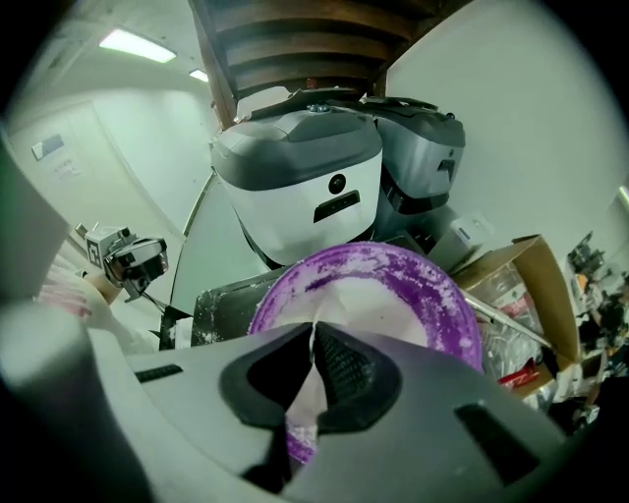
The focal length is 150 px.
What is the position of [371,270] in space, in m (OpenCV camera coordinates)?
(0.060, 0.023, 0.148)

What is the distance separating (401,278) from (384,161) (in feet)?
2.501

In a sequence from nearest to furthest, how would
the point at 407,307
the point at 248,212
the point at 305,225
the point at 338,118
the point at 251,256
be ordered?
1. the point at 407,307
2. the point at 338,118
3. the point at 248,212
4. the point at 305,225
5. the point at 251,256

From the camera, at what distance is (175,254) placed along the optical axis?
1692 millimetres

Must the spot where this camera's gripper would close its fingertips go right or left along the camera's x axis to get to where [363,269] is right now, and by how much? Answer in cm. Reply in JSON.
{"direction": "right", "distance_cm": 5.9}

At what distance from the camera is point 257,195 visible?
305mm

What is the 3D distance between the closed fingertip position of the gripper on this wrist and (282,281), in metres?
0.033

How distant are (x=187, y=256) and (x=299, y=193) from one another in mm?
2144

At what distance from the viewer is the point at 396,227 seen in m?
0.816

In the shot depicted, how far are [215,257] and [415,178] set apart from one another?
1916 mm

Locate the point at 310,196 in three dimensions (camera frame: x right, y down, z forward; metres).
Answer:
(-0.009, -0.124, 0.345)

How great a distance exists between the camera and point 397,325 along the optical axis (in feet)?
0.480

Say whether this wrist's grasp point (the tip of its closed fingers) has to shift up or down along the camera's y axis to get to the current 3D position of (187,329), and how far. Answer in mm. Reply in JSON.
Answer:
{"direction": "down", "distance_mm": 150}

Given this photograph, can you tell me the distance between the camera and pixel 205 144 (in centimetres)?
273.7

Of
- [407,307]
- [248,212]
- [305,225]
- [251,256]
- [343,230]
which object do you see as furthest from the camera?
[251,256]

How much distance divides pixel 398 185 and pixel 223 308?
0.853 m

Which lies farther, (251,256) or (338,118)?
(251,256)

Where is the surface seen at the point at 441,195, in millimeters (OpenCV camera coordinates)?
(772, -316, 701)

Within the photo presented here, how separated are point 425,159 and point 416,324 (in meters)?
0.728

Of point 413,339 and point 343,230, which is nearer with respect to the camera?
point 413,339

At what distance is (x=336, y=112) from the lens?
0.819 ft

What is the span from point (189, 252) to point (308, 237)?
2.101m

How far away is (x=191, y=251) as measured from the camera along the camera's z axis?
5.543 ft

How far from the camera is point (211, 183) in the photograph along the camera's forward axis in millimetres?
2874

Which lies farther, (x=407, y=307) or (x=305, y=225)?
(x=305, y=225)

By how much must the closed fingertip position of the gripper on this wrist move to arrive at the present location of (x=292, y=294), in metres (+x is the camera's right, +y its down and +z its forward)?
(-0.012, -0.011, 0.023)

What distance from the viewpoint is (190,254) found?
1.653 m
